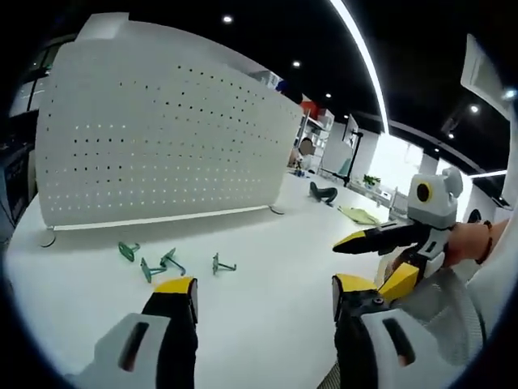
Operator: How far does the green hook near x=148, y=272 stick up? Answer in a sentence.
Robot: It stands 0.6 inches high.
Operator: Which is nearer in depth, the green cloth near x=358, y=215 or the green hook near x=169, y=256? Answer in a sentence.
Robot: The green hook sits closer.
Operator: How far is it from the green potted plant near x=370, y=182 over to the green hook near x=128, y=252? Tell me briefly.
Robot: Just about 164.0 inches.
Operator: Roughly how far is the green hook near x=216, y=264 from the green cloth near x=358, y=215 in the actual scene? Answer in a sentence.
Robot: They're about 31.3 inches apart.
